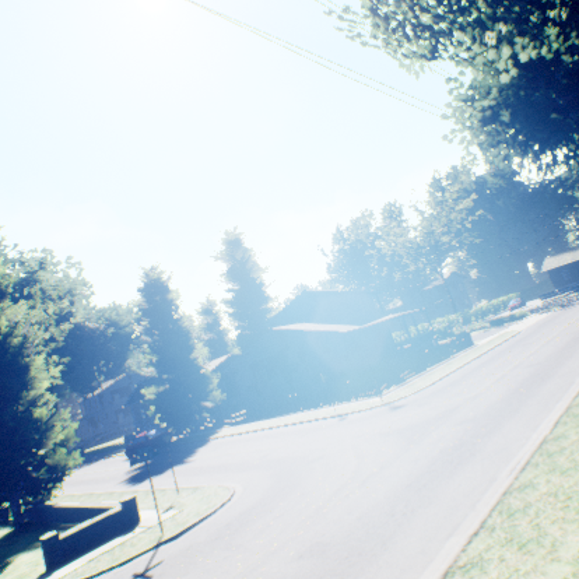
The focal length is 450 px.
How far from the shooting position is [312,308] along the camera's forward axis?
49187mm

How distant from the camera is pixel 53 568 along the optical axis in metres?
14.2

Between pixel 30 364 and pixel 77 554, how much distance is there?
12.7 m

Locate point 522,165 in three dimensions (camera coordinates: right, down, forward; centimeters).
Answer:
(961, -514, 1773)

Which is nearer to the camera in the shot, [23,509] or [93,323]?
[23,509]

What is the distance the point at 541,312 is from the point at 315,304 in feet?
80.1

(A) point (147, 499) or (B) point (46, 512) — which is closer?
(A) point (147, 499)

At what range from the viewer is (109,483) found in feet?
93.5

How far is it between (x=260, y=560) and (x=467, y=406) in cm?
1052

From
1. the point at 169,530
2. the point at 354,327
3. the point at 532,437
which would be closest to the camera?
the point at 532,437

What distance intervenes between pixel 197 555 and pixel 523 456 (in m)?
8.12

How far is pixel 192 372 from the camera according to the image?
40.9m

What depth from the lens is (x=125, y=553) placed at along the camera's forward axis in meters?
13.2

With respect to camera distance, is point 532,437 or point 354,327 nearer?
point 532,437

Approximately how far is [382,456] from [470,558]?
743 cm

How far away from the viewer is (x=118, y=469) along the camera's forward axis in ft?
112

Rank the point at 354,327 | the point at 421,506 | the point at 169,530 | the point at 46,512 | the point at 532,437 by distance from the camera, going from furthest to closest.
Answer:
1. the point at 354,327
2. the point at 46,512
3. the point at 169,530
4. the point at 532,437
5. the point at 421,506

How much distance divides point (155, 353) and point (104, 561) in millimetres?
28631

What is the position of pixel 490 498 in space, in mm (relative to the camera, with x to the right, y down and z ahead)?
(4015, 4114, 9095)

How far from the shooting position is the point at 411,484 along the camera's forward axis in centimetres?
1124

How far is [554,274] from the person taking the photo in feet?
249

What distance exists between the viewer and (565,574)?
5971 millimetres

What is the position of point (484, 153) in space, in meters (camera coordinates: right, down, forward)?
(7.38, -5.18, 16.25)
